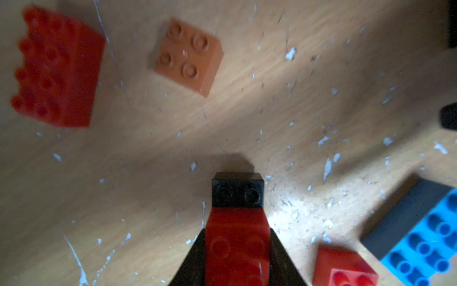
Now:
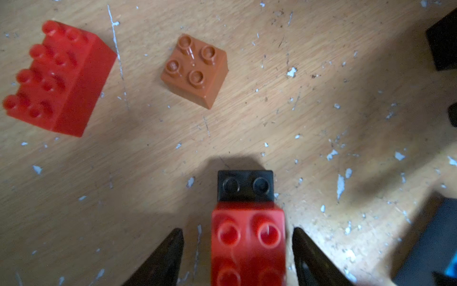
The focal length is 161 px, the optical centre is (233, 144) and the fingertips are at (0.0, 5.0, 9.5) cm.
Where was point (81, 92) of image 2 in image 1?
[79, 87]
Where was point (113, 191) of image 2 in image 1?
[126, 174]
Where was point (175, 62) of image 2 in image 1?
[167, 55]
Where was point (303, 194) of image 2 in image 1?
[293, 176]
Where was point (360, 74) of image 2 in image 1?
[364, 55]
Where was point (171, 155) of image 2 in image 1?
[173, 142]
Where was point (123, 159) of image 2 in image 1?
[131, 147]
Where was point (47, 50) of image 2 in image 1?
[35, 43]
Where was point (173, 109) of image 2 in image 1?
[170, 97]
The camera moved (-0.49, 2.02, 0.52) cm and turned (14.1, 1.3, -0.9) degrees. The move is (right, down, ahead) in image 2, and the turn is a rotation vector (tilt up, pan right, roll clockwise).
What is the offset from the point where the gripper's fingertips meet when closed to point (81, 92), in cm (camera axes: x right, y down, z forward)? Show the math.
In image 1: (79, 87)
Lens distortion: small
Corrected for the turn = (79, 87) rotated by (-14.1, -1.3, 0.9) degrees = (81, 126)
Parallax in y = 126 - 92 = 34 px
Pixels from centre = 126 - 144 = -18 px
Depth = (focal length · move down - pixels from centre · move ahead) / parallax = (161 · 2.02 - (-18) · 0.52) / 34 = (325.22 - (-9.36)) / 34 = 334.58 / 34 = 9.8 cm
Right of the camera ≈ -9.4 cm
Down from the camera ≈ -3.0 cm
From the fingertips = (right, down, depth) - fingertips = (-9.4, -3.0, 9.8) - (0.0, 5.0, 9.5) = (-9.4, -8.0, 0.3) cm
Between the fingers? no
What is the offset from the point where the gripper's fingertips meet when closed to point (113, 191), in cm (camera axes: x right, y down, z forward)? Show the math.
In image 1: (126, 174)
Lens distortion: small
Corrected for the turn = (126, 174) rotated by (-14.1, -1.3, 0.9) degrees = (111, 217)
Parallax in y = 217 - 191 = 26 px
Pixels from centre = 217 - 144 = 73 px
Depth = (focal length · move down - pixels from centre · move ahead) / parallax = (161 · 2.02 - 73 · 0.52) / 26 = (325.22 - 37.96) / 26 = 287.26 / 26 = 11.0 cm
Right of the camera ≈ -8.3 cm
Down from the camera ≈ 3.0 cm
From the fingertips = (right, down, depth) - fingertips = (-8.3, 3.0, 11.0) - (0.0, 5.0, 9.5) = (-8.3, -2.0, 1.5) cm
Between the fingers? no
